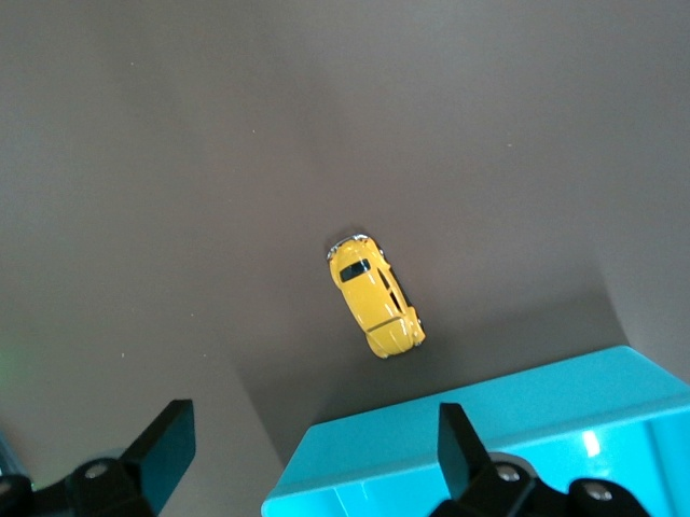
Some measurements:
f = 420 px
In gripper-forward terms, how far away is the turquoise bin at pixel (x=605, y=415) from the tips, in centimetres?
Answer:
Estimated 9.5 cm.
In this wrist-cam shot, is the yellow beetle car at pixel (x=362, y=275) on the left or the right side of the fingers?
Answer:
Hmm, right.
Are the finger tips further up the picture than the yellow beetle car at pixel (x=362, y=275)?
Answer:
No.
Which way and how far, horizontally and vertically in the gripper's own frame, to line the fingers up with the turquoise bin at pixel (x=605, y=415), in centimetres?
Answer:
Move 17.8 cm right and 5.2 cm down.
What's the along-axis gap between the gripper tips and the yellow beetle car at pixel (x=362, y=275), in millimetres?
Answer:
About 171 mm, forward only.
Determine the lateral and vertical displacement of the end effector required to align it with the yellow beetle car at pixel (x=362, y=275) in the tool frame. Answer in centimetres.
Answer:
Move 2.4 cm right and 2.8 cm up.
